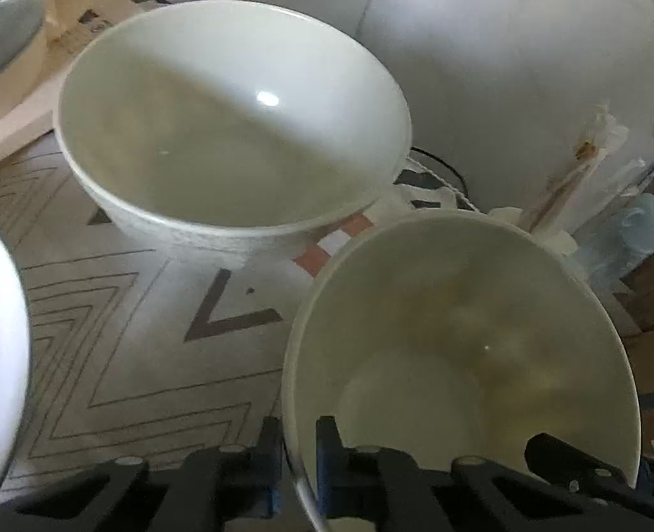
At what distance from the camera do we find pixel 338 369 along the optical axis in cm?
18.3

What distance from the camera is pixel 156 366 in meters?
0.19

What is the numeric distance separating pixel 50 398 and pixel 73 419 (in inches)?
0.57

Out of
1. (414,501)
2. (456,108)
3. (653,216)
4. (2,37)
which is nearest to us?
(414,501)

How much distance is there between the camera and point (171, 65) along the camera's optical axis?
0.746 feet

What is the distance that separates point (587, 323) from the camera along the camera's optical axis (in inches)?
7.24

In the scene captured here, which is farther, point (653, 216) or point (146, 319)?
point (653, 216)

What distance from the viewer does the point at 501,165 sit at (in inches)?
34.07

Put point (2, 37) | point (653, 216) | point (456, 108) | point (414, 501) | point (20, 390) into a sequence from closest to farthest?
point (414, 501), point (20, 390), point (2, 37), point (653, 216), point (456, 108)

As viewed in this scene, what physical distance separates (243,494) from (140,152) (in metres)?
0.20

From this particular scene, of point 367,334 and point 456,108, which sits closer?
point 367,334

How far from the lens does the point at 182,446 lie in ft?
0.60

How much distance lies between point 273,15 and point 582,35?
620mm

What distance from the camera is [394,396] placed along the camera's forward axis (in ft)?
0.66

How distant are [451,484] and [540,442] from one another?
11.4cm

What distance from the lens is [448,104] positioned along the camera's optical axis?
0.86 meters

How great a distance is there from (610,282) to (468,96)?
43.1 centimetres

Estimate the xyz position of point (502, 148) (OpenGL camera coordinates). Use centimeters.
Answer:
(33.5, 22.9, -84.2)

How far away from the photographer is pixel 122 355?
0.19 metres

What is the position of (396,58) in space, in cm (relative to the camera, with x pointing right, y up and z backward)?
(14.0, 41.6, -87.5)

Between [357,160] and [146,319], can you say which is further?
[357,160]

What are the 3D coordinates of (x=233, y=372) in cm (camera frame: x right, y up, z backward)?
(-4.2, -4.7, -20.3)

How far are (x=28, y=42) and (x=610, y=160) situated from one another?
24.05 inches
